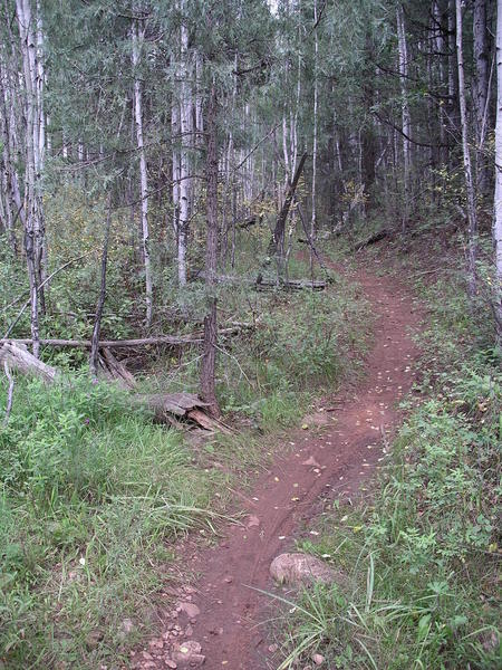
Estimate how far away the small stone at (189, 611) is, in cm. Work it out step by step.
Opposite edges: (179, 603), (198, 614)
Physical size ≈ 15.8 cm
Size in the image = √((198 − 179)² + (614 − 603)²) = 22 px
Focal length ≈ 480 px
Depth = focal length × physical size ÷ size in the image = 480 × 15.8 ÷ 22 = 344.7 cm
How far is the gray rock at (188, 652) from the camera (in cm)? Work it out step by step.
Opposite edges: (171, 655), (205, 655)
Physical size ≈ 21.7 cm
Size in the image = 205 − 171 = 34 px
Depth = focal length × physical size ÷ size in the image = 480 × 21.7 ÷ 34 = 306.4 cm
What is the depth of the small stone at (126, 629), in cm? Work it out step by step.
Opposite edges: (126, 618), (126, 637)
Physical size ≈ 12.8 cm
Size in the image = 637 − 618 = 19 px
Depth = focal length × physical size ÷ size in the image = 480 × 12.8 ÷ 19 = 323.4 cm
